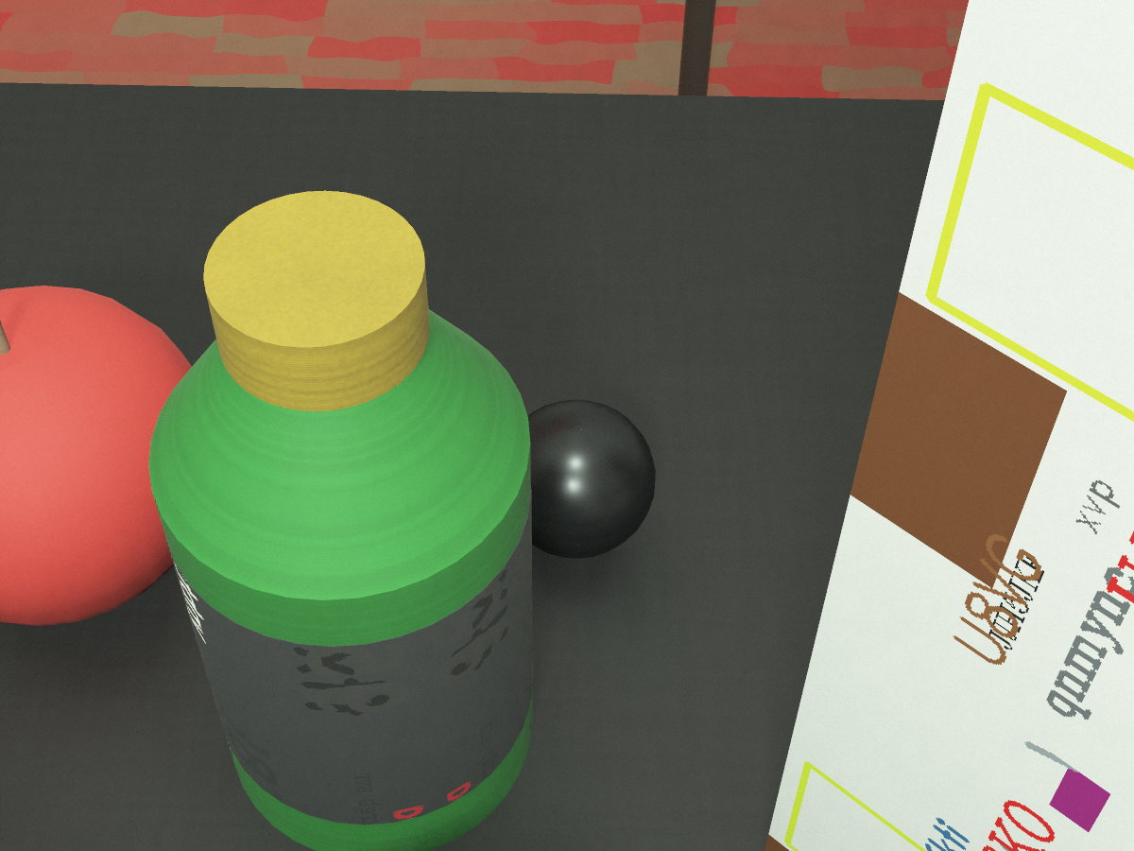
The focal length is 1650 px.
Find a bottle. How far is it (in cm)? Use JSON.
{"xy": [352, 531], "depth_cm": 23.3}
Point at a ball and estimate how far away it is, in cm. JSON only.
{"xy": [587, 478], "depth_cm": 32.3}
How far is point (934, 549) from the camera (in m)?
0.203
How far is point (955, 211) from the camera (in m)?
0.167
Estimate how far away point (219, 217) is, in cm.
41.0
